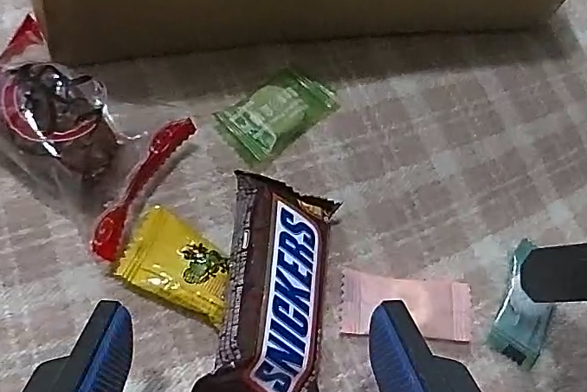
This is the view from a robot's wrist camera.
Operator: If you cropped rows off the bottom of the photo one at a time, which of the green sweet or the yellow candy at pixel <176, 266> would disappear first?
Robot: the yellow candy
Operator: Sweeping across the picture rightward, which of the green sweet or the pink sachet at pixel <435, 308> gets touched last?
Robot: the pink sachet
Operator: To shift the view from the green sweet toward the pink sachet at pixel <435, 308>, should the camera pan right or left?
Robot: right
Operator: If you slide a sheet of paper down over the printed photo from its top edge, which of the pink sachet at pixel <435, 308> or the green sweet gets hidden first?
Robot: the green sweet
